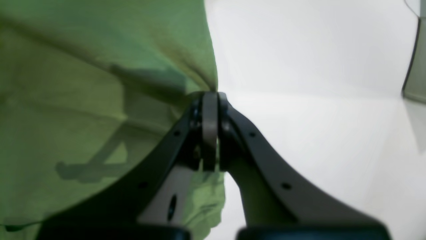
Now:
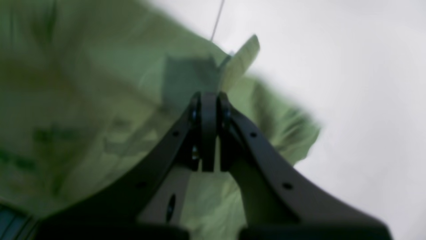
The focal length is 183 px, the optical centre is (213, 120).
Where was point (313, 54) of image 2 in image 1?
hidden
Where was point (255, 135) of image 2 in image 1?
on the gripper
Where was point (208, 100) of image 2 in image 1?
on the gripper
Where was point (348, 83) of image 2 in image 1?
hidden
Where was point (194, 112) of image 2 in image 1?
on the gripper
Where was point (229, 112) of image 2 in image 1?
on the gripper
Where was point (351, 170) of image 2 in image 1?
hidden
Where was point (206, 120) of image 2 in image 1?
moved
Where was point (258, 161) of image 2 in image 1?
on the gripper
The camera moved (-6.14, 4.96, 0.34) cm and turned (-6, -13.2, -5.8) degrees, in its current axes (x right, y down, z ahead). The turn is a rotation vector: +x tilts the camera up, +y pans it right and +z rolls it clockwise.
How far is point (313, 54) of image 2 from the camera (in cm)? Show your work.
In image 1: hidden, so can't triangulate
Depth ~ 17.1 cm
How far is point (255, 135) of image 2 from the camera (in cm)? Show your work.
In image 1: it moves with the camera, so can't triangulate
Depth ~ 8.2 cm
